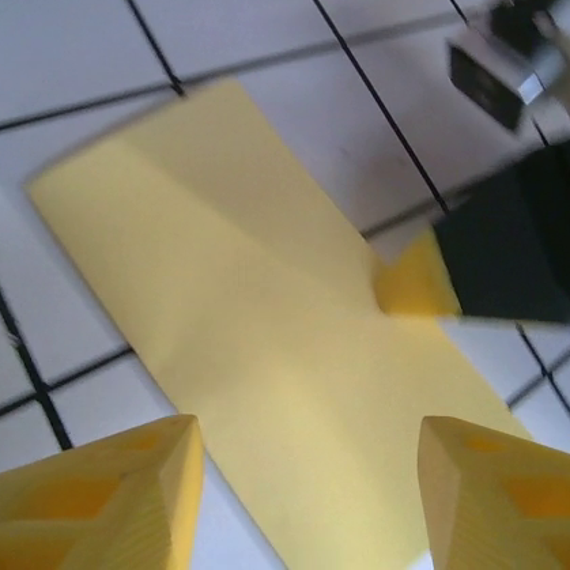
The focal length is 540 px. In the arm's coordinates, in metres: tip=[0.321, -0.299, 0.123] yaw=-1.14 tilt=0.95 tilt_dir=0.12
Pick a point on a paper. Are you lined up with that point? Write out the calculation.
Paper: at (256, 325)
Spot straight below the gripper: (181, 466)
Offset right in the picture: about 0.025 m
Offset up in the picture: about 0.054 m
Picture right, in the arm's axes = (cos(yaw), sin(yaw)) = (cos(-1.14), sin(-1.14)) = (0.418, -0.909)
Picture up, in the arm's axes = (-sin(yaw), cos(yaw)) = (0.909, 0.418)
Move = offset right * picture right + offset up * picture up = 0.025 * (0.418, -0.909) + 0.054 * (0.909, 0.418) = (0.060, 0.000) m
Goal = tip + move = (0.321, -0.299) + (0.060, 0.000) = (0.381, -0.299) m
Distance to move = sqrt(0.060^2 + 0.000^2) = 0.060 m
Lined up (within 0.02 m)? 0.060 >= 0.02, so no
